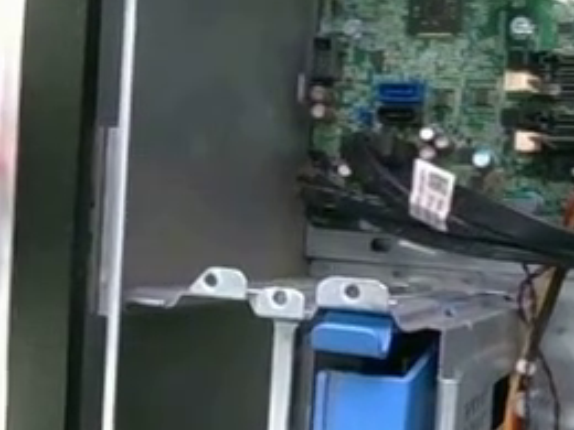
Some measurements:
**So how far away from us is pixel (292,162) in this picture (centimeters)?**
33.8

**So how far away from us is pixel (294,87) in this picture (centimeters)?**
33.6

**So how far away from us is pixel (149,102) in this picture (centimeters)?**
22.3

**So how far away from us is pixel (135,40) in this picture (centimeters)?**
21.2

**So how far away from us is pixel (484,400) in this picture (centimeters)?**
22.9

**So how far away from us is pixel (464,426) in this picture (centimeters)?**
20.9

